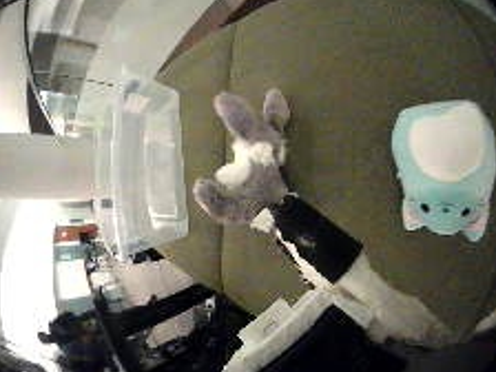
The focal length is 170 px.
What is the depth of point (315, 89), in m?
0.221
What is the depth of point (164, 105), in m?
0.392
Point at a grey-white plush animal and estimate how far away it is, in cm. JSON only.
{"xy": [249, 184], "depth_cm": 20.6}
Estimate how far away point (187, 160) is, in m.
0.417
